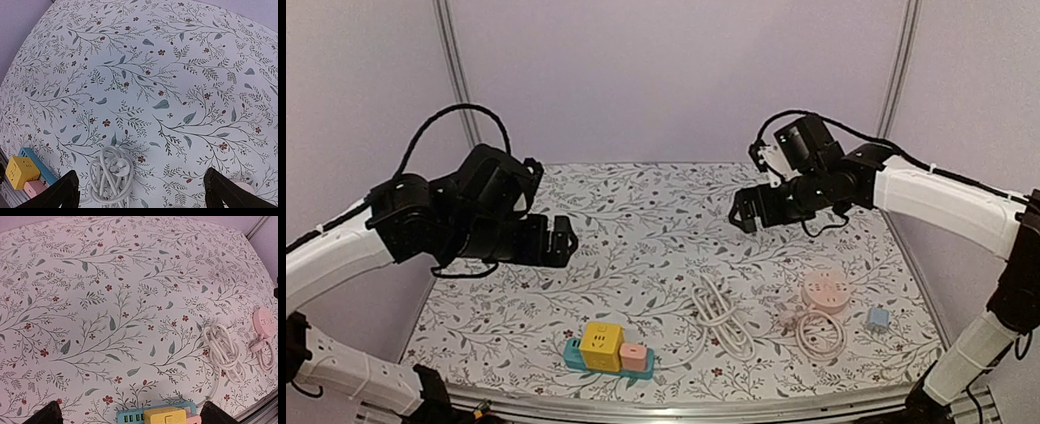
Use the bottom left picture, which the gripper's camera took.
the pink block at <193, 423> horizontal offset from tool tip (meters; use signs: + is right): 0.109
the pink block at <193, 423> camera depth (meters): 0.240
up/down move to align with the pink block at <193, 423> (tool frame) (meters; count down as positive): 0.163
